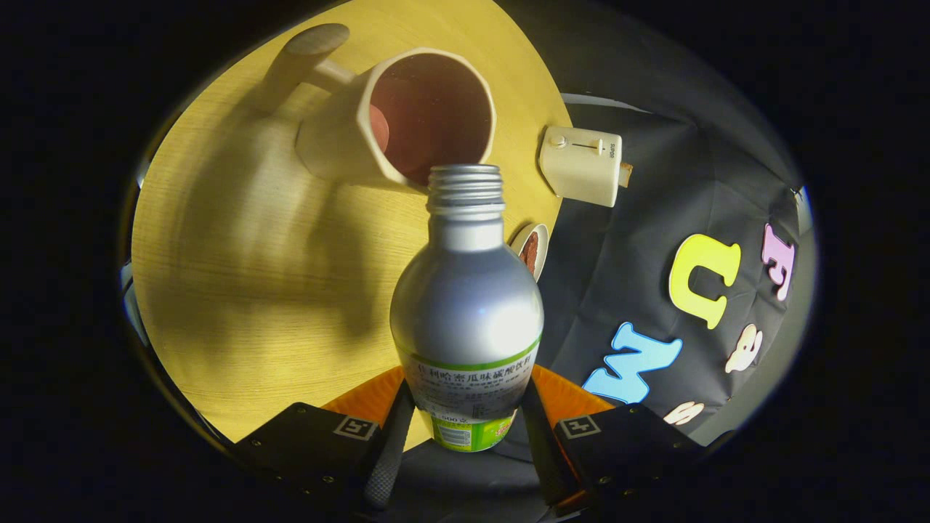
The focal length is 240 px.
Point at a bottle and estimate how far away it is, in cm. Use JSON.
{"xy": [466, 303], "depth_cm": 7.5}
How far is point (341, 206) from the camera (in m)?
0.204
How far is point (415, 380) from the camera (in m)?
0.093
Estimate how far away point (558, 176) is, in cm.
46.2
